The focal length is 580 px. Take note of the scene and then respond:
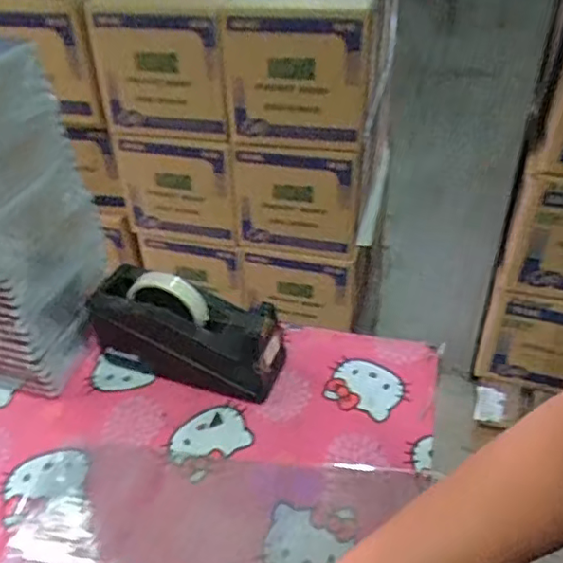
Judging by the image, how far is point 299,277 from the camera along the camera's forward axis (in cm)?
153.6

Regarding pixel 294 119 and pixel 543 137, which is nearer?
pixel 543 137

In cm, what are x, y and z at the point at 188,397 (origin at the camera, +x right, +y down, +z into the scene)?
(-10.1, 12.5, 62.7)

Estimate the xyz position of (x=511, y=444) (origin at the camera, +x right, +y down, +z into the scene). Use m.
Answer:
(0.150, 0.107, 0.380)

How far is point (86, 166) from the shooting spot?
1603mm

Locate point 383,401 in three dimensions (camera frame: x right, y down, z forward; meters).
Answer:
(0.107, 0.126, 0.611)

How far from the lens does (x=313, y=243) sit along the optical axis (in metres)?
1.464

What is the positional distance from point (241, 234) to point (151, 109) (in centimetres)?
37.0

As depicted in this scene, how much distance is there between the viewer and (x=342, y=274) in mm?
1510

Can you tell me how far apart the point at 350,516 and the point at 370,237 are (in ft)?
3.423

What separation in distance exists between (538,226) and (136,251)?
1.044 m

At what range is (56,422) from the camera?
0.609 metres

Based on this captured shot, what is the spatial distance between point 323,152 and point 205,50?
333 millimetres

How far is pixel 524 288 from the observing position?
1.291m

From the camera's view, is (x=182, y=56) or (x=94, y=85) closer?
(x=182, y=56)

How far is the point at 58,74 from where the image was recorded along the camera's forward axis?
1.486 meters

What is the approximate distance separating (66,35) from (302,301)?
0.870 metres

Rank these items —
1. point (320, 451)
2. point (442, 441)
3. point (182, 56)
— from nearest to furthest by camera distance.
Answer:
point (320, 451) → point (182, 56) → point (442, 441)

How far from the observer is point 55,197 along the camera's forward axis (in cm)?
58.9

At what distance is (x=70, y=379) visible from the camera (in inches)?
25.80

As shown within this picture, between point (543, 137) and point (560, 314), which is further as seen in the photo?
point (560, 314)

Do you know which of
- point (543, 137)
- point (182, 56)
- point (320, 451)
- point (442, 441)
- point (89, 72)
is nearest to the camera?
point (320, 451)

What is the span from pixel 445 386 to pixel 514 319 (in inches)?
15.33
